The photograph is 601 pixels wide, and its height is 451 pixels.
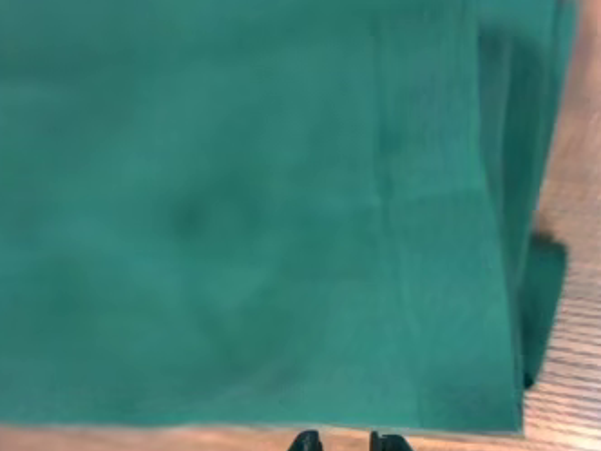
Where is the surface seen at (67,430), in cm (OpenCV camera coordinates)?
(-7.6, 6.8, 20.0)

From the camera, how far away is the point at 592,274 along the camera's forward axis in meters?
0.148

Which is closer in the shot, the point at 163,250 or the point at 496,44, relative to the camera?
the point at 496,44

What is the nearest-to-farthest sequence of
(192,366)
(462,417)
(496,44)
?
1. (496,44)
2. (462,417)
3. (192,366)

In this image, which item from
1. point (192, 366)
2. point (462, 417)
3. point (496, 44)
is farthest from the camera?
point (192, 366)

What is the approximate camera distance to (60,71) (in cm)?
18.0

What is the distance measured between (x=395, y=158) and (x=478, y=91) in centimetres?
2.7

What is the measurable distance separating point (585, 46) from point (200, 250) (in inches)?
4.66

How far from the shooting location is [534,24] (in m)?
0.140

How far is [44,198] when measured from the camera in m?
0.190

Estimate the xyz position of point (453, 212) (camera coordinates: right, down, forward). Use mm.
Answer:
(41, -3, 153)

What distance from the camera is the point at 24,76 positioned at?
184mm

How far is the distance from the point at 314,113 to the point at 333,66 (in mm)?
13

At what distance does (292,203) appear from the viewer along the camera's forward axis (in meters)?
0.166

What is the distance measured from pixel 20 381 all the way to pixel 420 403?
5.19 inches

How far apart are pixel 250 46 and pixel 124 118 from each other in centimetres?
4.4

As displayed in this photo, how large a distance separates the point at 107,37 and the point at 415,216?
0.100m

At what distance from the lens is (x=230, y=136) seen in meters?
0.167

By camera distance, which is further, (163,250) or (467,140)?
(163,250)

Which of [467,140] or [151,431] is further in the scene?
[151,431]

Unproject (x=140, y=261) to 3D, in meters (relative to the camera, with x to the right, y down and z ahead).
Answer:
(-0.048, 0.011, 0.184)

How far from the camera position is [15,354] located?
20.1 centimetres

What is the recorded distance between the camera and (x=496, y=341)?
0.515ft
